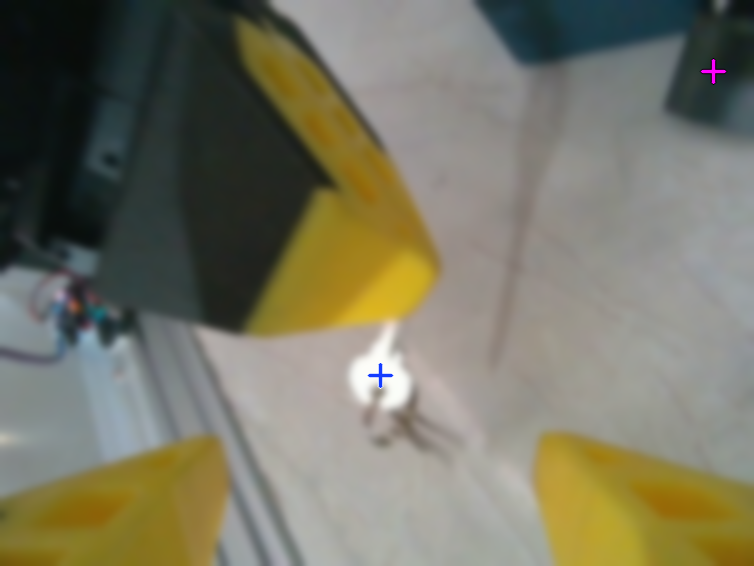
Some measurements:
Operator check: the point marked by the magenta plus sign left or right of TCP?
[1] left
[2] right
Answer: 2
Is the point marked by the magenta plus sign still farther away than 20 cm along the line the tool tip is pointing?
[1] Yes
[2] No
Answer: 2
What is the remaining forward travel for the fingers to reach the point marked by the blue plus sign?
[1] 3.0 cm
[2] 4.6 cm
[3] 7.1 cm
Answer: 1
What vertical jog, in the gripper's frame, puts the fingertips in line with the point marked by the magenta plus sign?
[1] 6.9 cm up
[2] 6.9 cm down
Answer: 1
